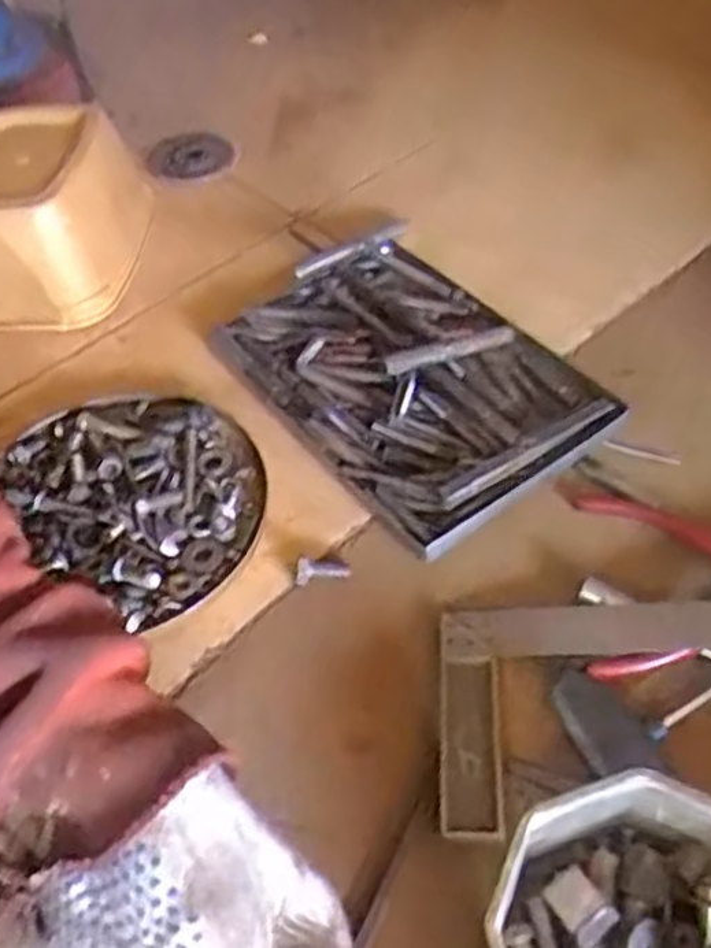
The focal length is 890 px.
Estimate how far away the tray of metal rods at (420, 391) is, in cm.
59.7
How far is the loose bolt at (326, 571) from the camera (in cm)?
51.2
